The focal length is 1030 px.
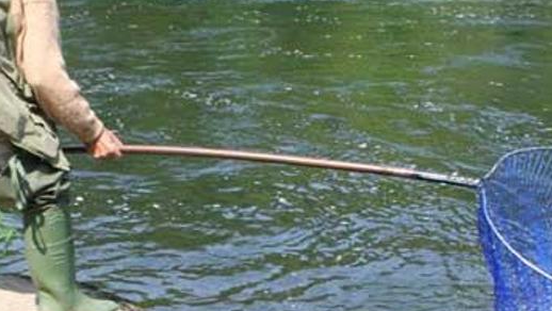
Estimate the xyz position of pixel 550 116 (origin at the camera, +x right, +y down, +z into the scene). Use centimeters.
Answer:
(323, -46, 1216)

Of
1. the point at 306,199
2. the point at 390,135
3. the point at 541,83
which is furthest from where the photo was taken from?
the point at 541,83

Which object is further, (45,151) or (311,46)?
(311,46)

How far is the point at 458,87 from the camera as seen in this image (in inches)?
533

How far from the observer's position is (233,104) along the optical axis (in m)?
12.7

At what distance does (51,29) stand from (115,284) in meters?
3.28

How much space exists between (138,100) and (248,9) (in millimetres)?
7577

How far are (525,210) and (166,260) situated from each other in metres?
3.13

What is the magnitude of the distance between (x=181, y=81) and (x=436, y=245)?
6438mm

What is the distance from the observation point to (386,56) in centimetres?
1562

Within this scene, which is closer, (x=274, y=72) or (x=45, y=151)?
(x=45, y=151)

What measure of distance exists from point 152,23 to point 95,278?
11474 mm

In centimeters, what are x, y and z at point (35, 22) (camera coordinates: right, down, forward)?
(-105, -58, 453)

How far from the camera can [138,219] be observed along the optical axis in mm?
8841

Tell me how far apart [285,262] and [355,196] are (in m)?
1.70

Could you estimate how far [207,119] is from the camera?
12.0m

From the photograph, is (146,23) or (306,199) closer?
(306,199)

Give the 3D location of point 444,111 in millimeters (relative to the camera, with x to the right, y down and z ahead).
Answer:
(2021, -529, 12351)

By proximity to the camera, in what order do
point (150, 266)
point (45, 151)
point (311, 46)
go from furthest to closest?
point (311, 46) → point (150, 266) → point (45, 151)

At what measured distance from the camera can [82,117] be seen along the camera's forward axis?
471 centimetres

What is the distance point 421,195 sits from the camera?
946 centimetres

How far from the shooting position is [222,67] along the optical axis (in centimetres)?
1487

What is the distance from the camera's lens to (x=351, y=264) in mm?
7938
